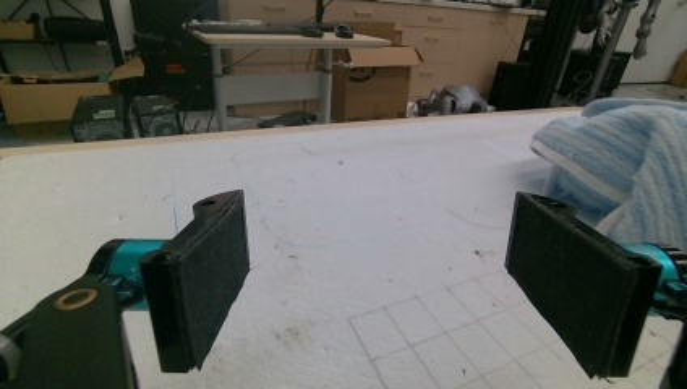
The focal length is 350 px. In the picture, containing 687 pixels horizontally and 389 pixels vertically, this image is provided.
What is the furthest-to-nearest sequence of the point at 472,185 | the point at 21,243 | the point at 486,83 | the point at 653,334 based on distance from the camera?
1. the point at 486,83
2. the point at 472,185
3. the point at 21,243
4. the point at 653,334

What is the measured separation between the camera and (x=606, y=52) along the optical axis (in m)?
2.77

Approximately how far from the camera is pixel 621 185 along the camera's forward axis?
251mm

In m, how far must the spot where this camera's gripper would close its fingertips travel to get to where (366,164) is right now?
0.23

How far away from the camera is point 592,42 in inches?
126.99

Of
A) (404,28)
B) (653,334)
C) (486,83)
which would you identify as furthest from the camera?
(486,83)

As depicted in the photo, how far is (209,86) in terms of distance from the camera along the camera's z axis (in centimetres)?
246.5

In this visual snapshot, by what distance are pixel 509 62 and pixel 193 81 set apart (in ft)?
8.03

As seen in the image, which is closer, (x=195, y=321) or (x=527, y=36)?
(x=195, y=321)

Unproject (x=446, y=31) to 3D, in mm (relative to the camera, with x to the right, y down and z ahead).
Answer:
(818, -1300, 2794)

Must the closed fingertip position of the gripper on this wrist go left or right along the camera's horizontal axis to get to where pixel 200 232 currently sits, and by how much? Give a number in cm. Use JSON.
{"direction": "left", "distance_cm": 4.0}

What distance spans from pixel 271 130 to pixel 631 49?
4.09 meters

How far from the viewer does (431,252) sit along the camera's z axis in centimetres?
22.1

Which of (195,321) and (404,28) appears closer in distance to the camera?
(195,321)

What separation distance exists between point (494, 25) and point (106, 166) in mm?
3324

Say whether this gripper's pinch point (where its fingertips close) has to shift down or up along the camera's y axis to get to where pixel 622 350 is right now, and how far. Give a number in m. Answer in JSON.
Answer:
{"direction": "down", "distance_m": 0.021}

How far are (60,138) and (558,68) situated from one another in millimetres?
2470

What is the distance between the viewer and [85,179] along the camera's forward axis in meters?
0.28

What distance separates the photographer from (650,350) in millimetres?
164

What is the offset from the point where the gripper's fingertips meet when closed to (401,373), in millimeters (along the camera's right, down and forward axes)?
(14, 67, 33)

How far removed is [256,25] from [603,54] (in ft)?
9.27

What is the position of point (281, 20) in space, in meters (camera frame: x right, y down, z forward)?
(-0.416, -1.155, 2.321)

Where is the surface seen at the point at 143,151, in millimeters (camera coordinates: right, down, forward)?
(-190, -41, 331)

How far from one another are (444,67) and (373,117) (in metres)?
0.87

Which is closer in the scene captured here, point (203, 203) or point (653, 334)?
point (203, 203)

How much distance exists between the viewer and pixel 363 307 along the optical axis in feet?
0.58

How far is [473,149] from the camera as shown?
1.275 ft
